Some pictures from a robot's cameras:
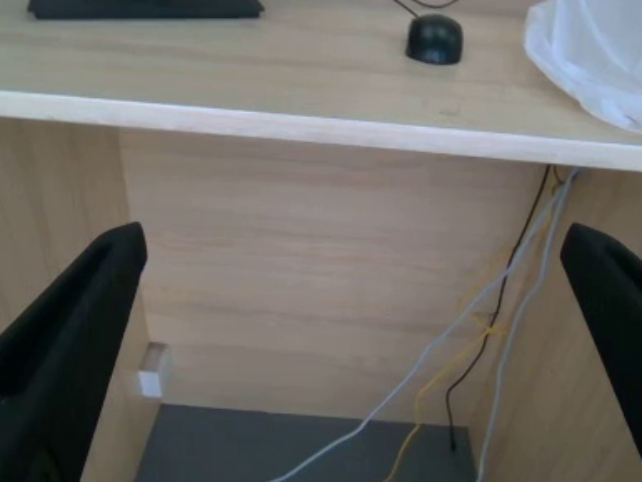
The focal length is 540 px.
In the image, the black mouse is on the right.
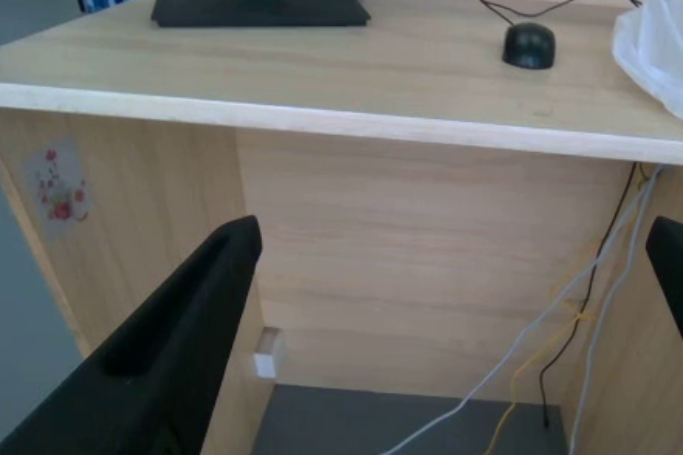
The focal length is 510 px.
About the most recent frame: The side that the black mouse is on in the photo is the right.
